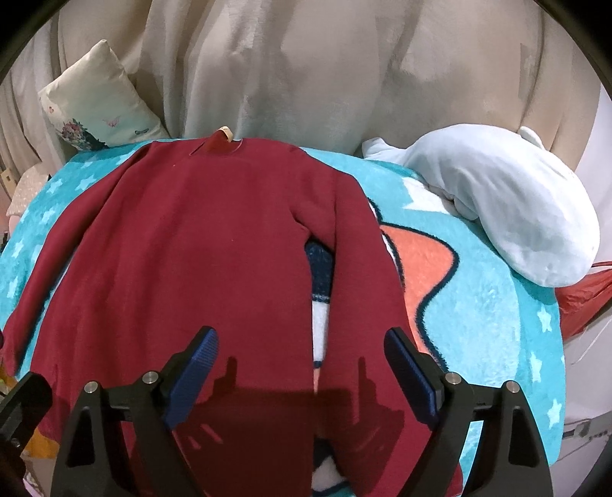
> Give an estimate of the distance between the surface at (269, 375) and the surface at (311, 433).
distance from the surface at (269, 375) to the surface at (311, 433) is roughly 5.5 cm
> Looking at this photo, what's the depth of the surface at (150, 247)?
The estimated depth of the surface at (150, 247) from the camera is 20.9 cm.
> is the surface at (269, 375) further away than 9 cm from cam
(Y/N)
Y.
